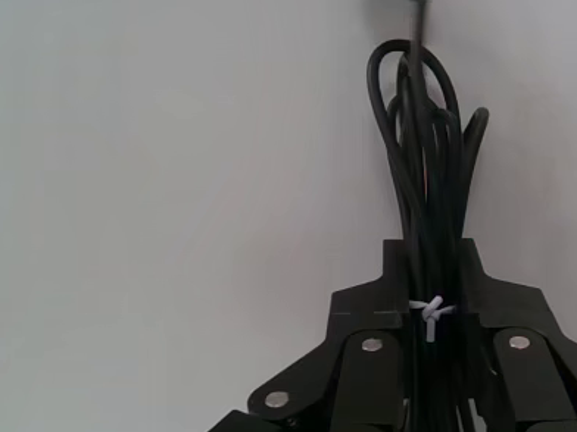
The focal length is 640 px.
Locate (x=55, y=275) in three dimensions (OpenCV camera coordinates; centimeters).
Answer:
(-7.1, 1.9, 21.1)

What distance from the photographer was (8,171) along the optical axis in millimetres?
216

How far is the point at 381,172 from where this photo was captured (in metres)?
0.18

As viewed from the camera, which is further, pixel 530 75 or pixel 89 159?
pixel 89 159

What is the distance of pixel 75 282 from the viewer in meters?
0.21

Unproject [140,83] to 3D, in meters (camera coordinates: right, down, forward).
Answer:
(-0.043, -0.040, 0.204)

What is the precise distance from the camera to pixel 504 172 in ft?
0.56

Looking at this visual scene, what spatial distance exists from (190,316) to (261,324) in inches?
0.87

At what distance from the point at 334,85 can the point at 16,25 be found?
10.4 centimetres

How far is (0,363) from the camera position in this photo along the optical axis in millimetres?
215

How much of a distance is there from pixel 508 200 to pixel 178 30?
11.0cm

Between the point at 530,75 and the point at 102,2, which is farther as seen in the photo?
the point at 102,2

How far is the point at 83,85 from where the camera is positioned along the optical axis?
0.21m

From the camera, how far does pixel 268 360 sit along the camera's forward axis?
0.19 meters

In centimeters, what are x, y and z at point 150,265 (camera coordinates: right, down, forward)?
(-4.0, 1.5, 20.0)

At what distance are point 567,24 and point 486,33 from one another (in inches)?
0.87

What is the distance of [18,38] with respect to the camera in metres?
0.22

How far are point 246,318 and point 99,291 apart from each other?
0.154 feet

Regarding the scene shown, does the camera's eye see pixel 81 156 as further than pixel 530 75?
Yes

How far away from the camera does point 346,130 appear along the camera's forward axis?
0.18 m

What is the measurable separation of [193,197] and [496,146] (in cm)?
9.0
